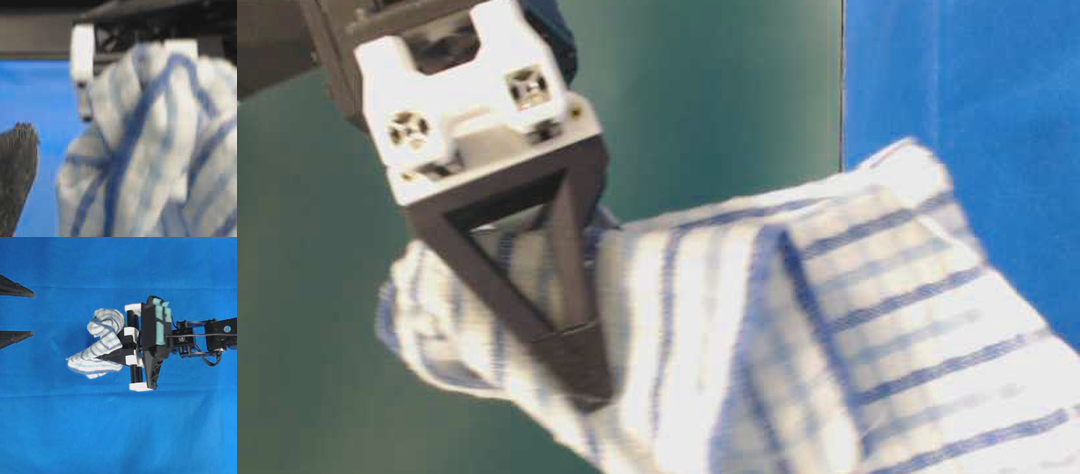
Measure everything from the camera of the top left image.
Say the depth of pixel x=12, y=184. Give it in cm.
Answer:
14.8 centimeters
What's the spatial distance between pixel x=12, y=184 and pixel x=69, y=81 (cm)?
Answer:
62.1 centimeters
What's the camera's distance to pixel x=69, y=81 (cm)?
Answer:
76.5 centimeters
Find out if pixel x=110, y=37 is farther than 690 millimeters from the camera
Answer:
no
